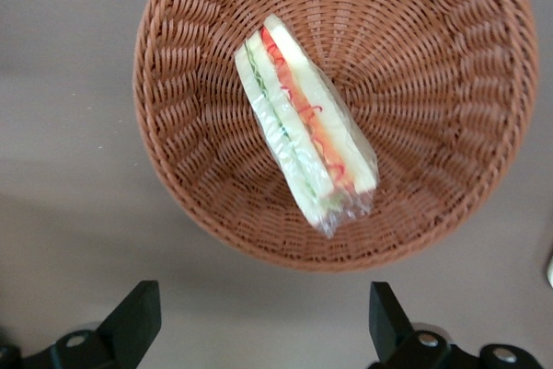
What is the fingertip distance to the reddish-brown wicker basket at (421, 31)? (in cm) 23 centimeters
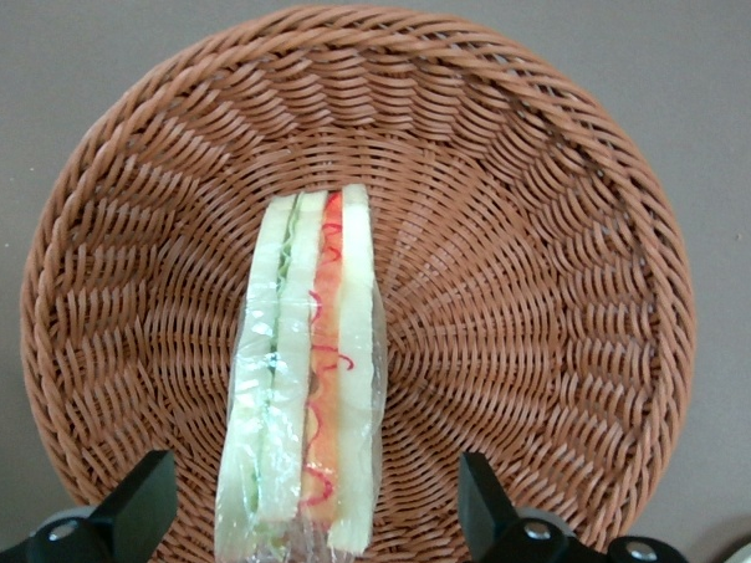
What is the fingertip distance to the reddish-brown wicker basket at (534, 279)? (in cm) 15 centimeters
